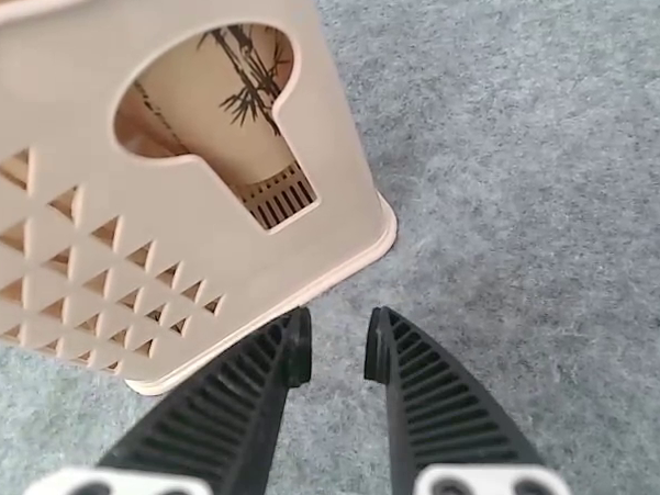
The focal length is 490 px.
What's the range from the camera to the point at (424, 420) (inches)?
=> 3.7 in
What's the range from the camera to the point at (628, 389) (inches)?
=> 6.7 in
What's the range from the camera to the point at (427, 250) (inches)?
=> 8.5 in
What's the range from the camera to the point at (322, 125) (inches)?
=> 5.9 in
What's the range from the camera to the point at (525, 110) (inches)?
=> 9.2 in
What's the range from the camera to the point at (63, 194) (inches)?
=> 4.9 in
